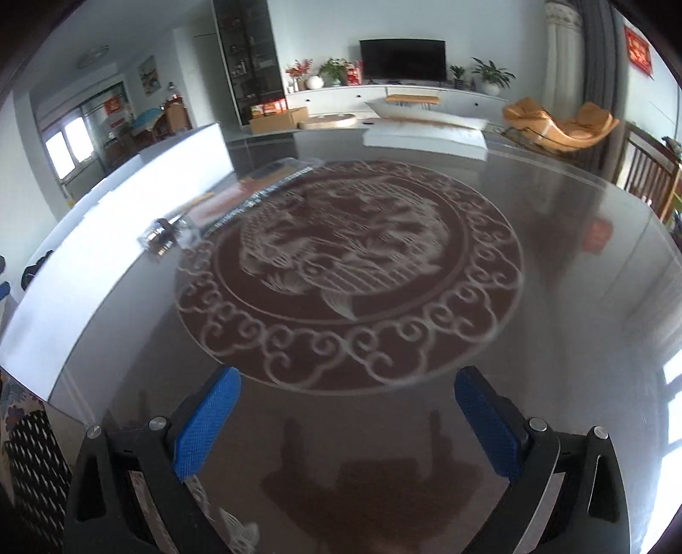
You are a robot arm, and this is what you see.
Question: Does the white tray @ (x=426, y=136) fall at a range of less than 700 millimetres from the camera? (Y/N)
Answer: Y

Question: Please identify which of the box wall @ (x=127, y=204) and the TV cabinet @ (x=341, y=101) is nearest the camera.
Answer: The box wall.

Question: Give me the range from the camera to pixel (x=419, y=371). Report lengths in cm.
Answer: 15.0 centimetres.

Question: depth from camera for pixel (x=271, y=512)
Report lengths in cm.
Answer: Somewhere near 10.2 centimetres.

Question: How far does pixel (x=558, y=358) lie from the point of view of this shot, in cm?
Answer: Looks like 13.6 centimetres.

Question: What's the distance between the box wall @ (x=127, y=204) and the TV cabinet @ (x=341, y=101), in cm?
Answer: approx 296.1 centimetres

